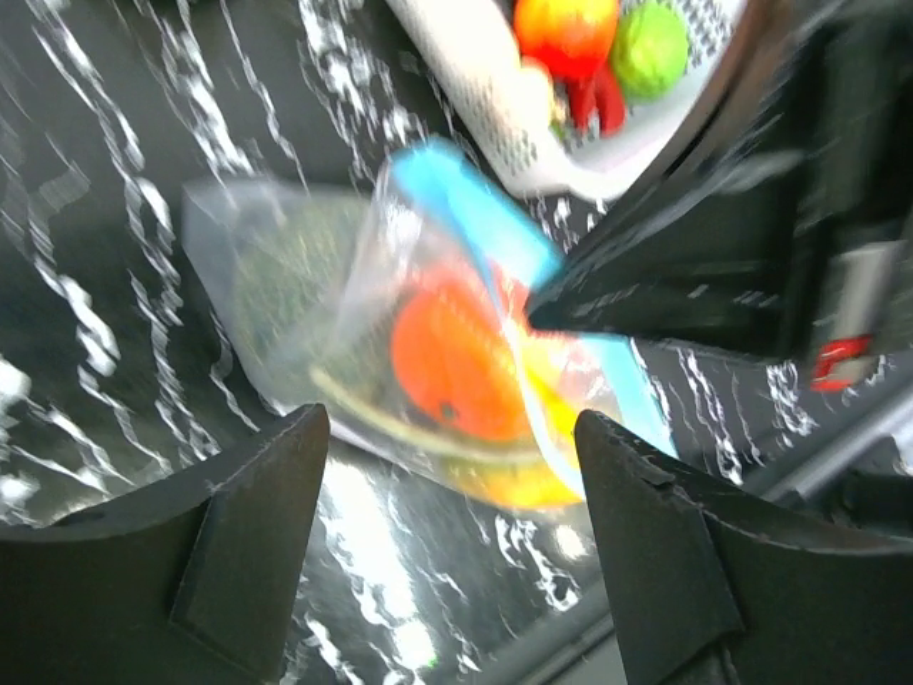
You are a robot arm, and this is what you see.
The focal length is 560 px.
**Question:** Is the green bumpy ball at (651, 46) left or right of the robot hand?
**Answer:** Pretty sure it's right.

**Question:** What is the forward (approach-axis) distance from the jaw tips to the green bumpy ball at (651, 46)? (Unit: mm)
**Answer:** That'd be 387mm.

